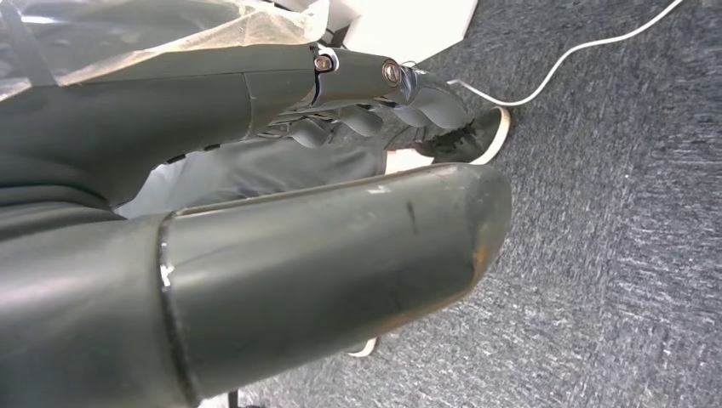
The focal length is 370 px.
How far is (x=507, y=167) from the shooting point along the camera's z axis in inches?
33.84
